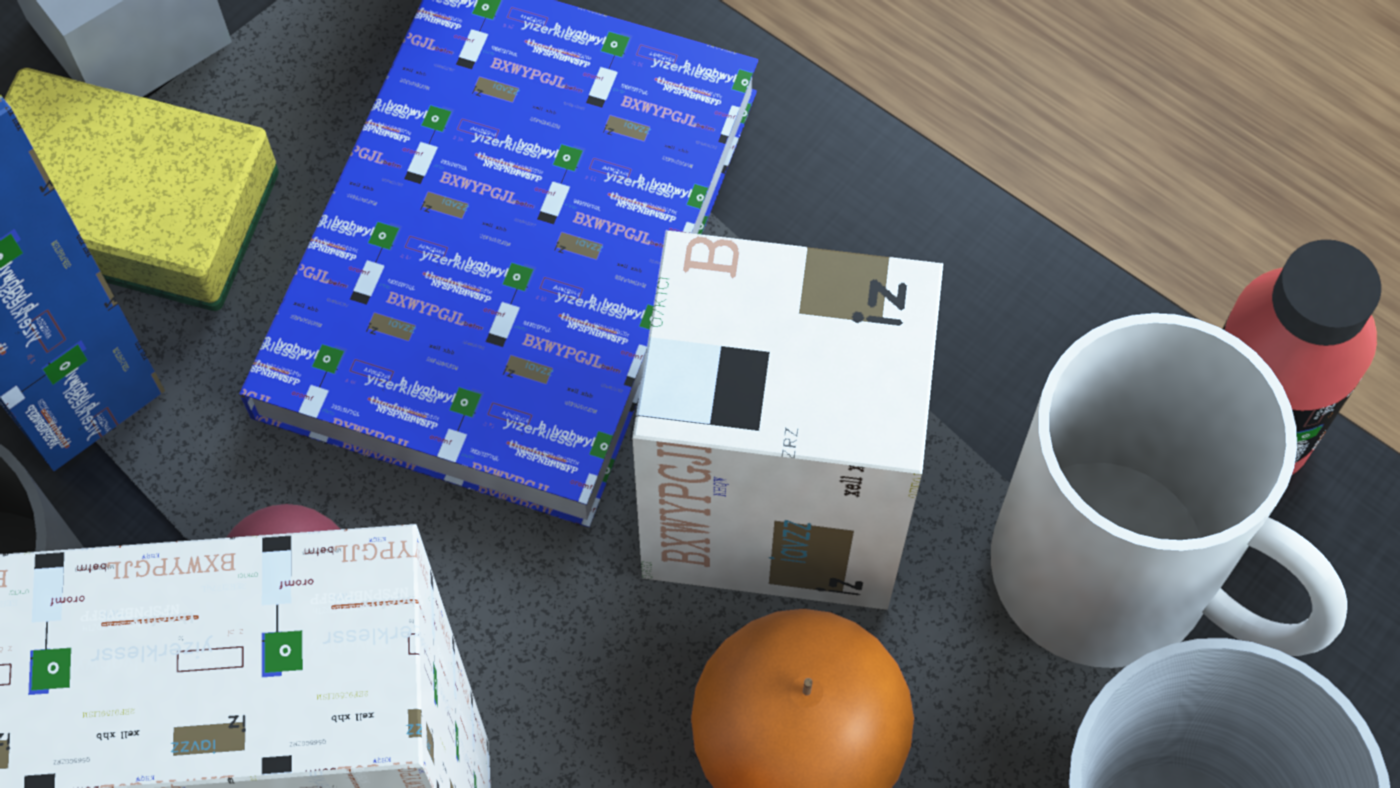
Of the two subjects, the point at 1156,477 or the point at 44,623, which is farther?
the point at 1156,477

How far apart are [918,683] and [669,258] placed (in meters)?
0.17

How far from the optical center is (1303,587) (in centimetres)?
74.0

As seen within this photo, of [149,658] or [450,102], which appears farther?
[450,102]

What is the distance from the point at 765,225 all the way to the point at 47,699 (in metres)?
0.36

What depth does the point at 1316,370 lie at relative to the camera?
0.68 meters

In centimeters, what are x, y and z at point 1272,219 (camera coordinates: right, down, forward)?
(39.8, -12.1, 152.1)

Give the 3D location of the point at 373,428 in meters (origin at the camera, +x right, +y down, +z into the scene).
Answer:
(-0.110, 0.012, 0.737)

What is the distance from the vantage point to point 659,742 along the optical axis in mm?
716

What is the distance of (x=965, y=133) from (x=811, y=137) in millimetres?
758

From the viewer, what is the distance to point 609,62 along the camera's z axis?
79.6 centimetres

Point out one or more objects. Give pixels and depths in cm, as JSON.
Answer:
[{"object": "book", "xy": [503, 248], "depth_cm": 76.5}, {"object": "sponge", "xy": [149, 183], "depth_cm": 76.7}]

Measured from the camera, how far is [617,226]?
0.77 m

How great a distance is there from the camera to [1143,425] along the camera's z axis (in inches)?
28.30

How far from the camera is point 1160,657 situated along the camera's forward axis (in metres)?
0.64

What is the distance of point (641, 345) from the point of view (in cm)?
75.0

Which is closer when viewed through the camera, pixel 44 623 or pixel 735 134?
pixel 44 623

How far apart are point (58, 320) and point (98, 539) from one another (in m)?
0.09
